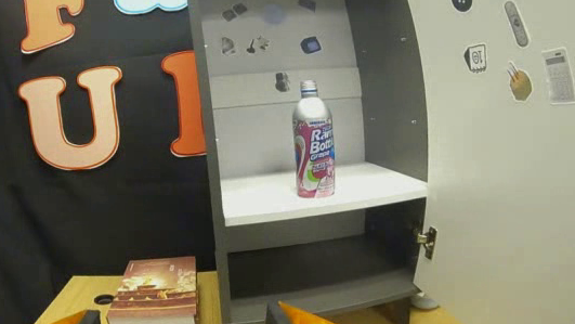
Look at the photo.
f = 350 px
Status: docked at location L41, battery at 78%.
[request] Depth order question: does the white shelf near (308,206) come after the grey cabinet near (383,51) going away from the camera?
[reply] no
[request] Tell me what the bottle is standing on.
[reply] A white shelf in the cabinet
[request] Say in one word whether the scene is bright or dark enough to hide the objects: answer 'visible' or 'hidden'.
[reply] Visible
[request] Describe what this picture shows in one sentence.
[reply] An open grey and white cabinet with a metallic bottle on its shelf stands beside a thick book and a black backdrop decorated with large orange letters.
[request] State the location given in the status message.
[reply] The location is L41.
